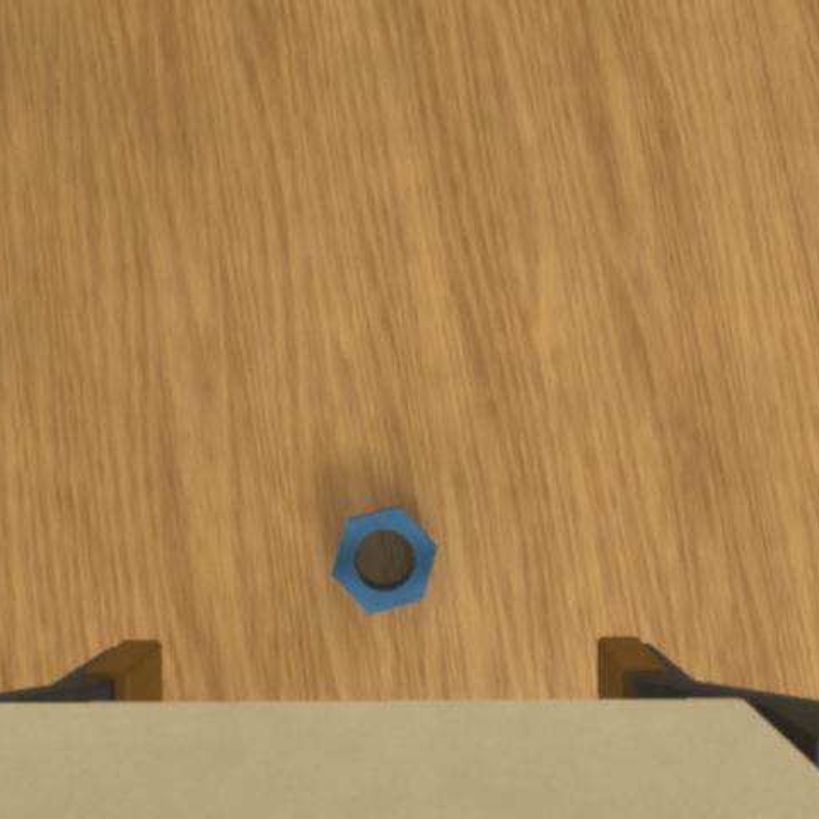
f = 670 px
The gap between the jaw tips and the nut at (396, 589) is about 3.6in.
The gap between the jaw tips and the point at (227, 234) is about 7.0in.
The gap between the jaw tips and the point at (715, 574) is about 6.5in.
